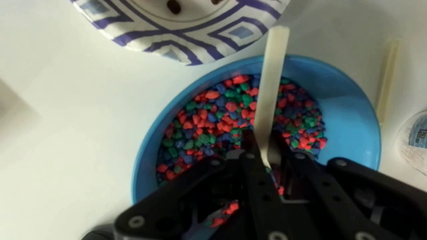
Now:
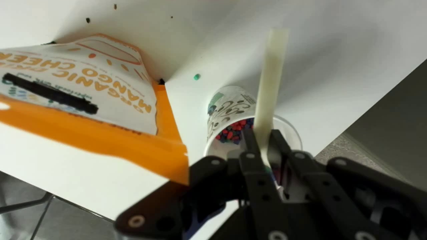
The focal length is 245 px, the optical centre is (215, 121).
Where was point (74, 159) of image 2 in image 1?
out of view
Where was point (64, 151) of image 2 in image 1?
out of view
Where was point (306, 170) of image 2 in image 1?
on the gripper
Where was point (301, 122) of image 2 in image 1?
out of view
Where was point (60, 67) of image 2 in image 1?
out of view
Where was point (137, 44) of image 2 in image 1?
out of view
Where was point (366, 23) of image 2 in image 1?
out of view
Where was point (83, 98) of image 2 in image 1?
out of view
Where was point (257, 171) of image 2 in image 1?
on the gripper
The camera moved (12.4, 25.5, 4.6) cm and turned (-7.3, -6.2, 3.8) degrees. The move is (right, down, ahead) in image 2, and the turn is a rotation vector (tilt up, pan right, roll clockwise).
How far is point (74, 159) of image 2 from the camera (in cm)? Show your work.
Same point in image 1: out of view, so can't triangulate
Depth by eye ≈ 32.6 cm
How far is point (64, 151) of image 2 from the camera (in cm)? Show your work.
Same point in image 1: out of view, so can't triangulate
Depth by eye ≈ 31.9 cm
